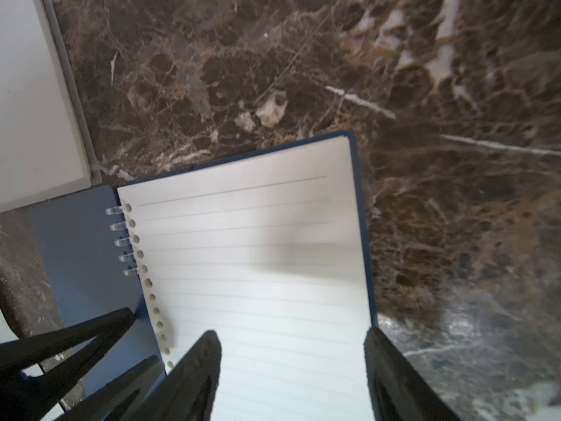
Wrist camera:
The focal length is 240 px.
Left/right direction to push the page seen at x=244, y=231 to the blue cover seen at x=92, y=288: left.
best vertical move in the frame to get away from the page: down
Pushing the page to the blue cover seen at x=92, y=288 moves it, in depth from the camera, farther
